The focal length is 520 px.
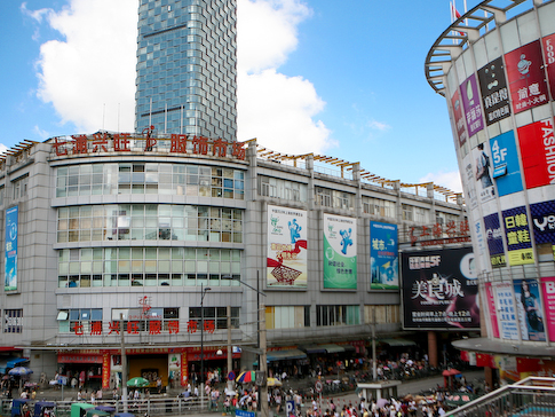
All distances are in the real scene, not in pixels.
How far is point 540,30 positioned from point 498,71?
330cm

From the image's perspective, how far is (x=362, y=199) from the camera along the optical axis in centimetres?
6428

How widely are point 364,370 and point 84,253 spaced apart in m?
29.7

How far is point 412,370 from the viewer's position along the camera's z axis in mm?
50352

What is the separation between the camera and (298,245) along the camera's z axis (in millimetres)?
54437

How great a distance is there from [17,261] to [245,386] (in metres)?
26.7

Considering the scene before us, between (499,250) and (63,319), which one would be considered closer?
(499,250)

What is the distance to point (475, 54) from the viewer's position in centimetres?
3447

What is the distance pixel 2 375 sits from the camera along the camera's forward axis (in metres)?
52.5

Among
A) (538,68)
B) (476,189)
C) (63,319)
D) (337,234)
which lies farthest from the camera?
(337,234)

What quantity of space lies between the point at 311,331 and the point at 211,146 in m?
21.9

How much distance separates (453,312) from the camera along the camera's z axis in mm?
53475

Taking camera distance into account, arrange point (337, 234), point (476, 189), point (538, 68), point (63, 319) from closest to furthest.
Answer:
point (538, 68), point (476, 189), point (63, 319), point (337, 234)

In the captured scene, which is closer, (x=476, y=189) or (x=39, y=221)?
(x=476, y=189)

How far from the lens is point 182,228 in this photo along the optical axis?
49.6 m

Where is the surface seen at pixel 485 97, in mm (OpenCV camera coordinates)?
(13503, -7156, 33798)

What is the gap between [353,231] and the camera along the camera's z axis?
197 ft

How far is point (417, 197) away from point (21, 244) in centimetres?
4958

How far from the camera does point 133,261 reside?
48650 mm

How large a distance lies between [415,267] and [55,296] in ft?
121

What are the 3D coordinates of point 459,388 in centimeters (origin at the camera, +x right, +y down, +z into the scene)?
(1299, 1287, 3717)

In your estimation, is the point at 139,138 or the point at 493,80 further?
the point at 139,138

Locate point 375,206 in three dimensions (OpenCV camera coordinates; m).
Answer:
(12.47, -0.21, 66.13)
